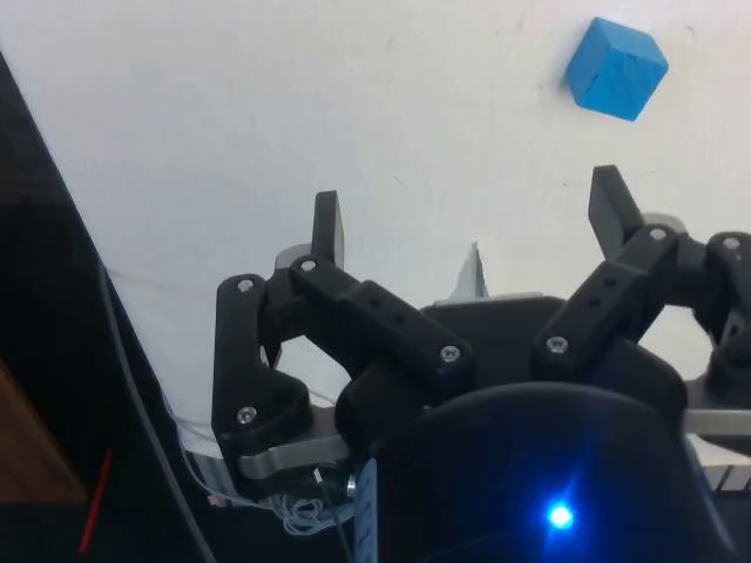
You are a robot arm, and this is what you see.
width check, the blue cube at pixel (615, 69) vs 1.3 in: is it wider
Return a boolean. True
